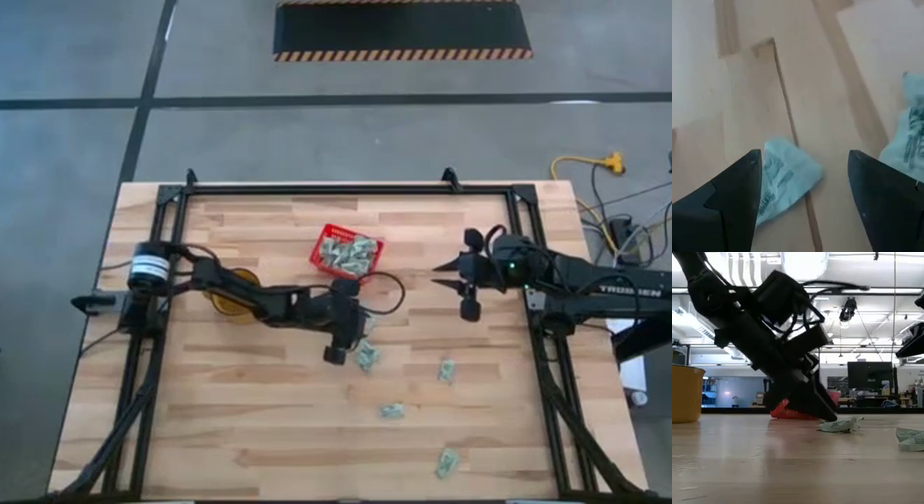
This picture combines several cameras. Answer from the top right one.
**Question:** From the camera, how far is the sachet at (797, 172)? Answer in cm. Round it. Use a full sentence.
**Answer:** In camera coordinates, the sachet at (797, 172) has a depth of 12 centimeters.

